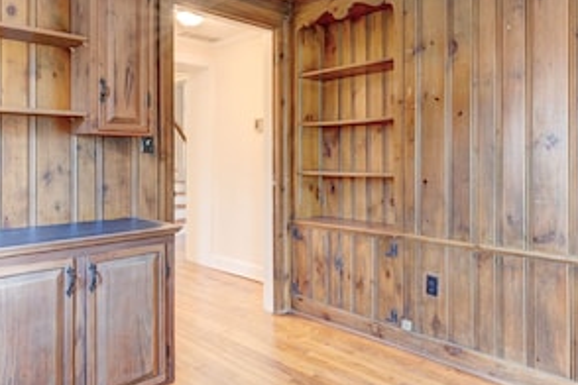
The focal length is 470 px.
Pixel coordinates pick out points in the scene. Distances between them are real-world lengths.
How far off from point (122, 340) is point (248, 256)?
2732 millimetres

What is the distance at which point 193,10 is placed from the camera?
10.6 feet

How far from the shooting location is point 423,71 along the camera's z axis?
2.86 metres

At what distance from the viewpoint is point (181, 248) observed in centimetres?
658

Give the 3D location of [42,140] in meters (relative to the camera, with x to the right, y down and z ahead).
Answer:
(-1.20, -0.27, 2.61)

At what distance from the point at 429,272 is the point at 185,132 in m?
4.13

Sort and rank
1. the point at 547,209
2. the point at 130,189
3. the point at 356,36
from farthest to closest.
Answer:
1. the point at 356,36
2. the point at 130,189
3. the point at 547,209

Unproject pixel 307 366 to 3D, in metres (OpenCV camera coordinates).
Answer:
(0.14, 1.03, 2.88)

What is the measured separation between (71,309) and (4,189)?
71 centimetres

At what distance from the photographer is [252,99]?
4945 mm

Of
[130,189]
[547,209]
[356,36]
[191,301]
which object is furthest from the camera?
[191,301]

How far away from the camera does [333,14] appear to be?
349cm

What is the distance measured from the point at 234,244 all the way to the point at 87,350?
3027 mm

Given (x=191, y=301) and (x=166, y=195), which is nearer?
(x=166, y=195)

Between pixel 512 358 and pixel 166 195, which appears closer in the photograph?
pixel 512 358

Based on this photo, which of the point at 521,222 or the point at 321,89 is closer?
the point at 521,222

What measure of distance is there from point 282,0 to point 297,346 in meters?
2.58

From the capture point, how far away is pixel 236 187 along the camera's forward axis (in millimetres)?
5268

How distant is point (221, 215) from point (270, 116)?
2.00m

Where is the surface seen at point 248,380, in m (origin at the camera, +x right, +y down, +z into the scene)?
(-0.19, 1.03, 2.75)

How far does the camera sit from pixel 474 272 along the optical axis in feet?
8.64

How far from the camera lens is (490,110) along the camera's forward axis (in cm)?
250

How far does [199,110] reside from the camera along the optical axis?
5783 millimetres
